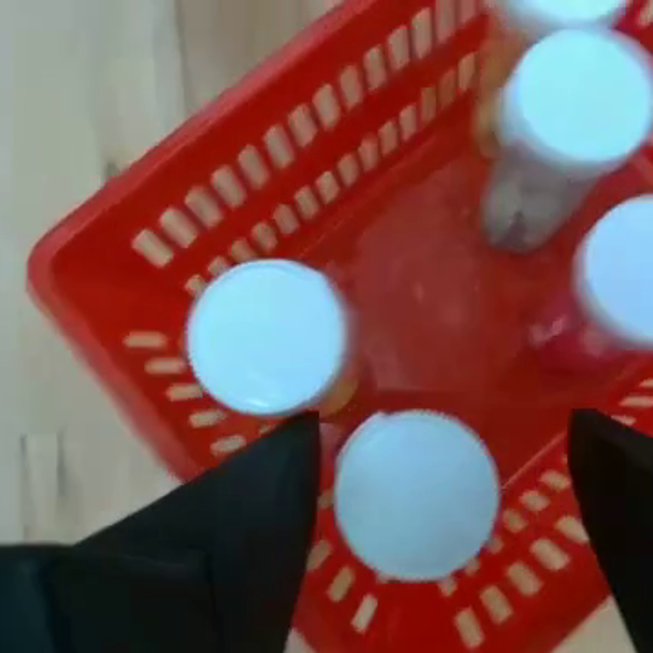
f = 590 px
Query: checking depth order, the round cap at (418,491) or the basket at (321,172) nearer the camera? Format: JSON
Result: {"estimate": "round cap"}
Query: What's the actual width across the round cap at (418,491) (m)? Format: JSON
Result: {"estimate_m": 0.027}
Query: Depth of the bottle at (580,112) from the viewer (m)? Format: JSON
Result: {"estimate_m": 0.106}
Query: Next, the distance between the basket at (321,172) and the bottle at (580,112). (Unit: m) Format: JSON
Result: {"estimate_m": 0.068}
